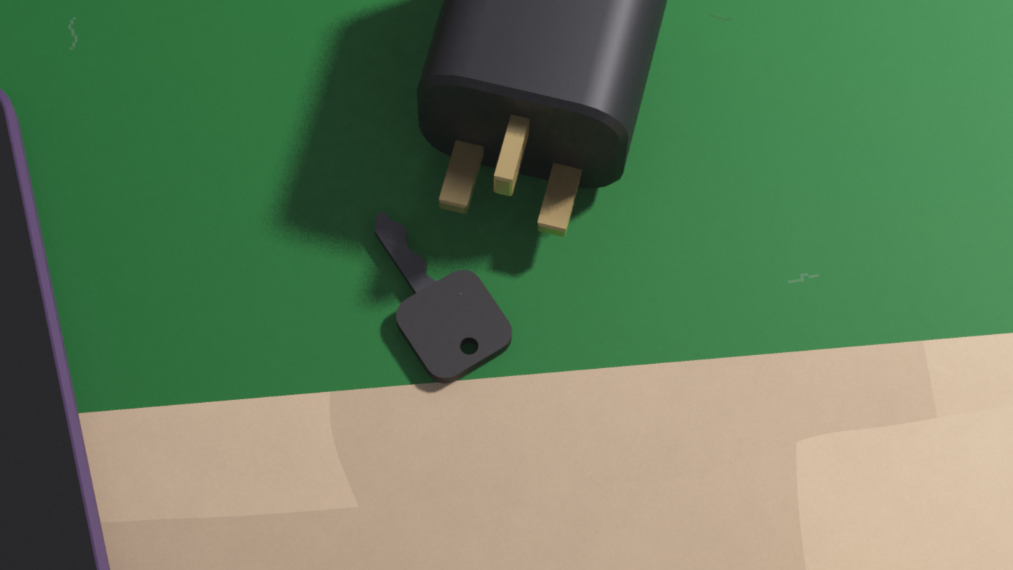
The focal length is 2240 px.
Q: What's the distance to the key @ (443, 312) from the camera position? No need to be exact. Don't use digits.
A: forty-nine centimetres
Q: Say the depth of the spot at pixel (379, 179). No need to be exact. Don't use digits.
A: fifty centimetres
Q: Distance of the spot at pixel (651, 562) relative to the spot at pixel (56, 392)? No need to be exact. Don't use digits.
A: thirteen centimetres
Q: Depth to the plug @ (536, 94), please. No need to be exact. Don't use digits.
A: forty-seven centimetres
